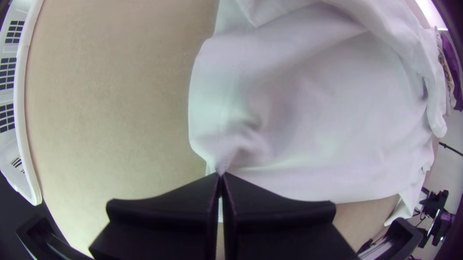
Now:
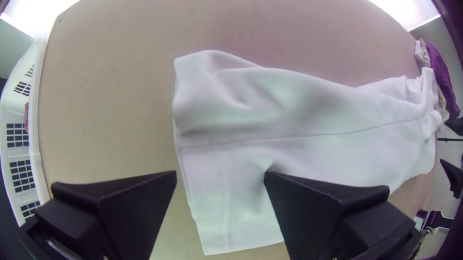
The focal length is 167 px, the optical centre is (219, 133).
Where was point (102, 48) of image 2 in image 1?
out of view
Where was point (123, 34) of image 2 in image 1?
out of view
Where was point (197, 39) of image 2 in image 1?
out of view
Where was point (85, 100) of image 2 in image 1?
out of view
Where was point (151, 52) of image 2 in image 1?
out of view
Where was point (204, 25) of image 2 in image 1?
out of view
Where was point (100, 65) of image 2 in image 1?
out of view
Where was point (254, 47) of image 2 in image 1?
out of view
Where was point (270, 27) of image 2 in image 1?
out of view
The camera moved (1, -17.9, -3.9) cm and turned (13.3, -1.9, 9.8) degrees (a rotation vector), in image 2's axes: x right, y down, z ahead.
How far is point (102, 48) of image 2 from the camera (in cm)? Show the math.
In image 1: out of view, so can't triangulate
Depth ≈ 14.3 cm
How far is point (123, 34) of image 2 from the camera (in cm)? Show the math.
In image 1: out of view, so can't triangulate
Depth ≈ 14.4 cm
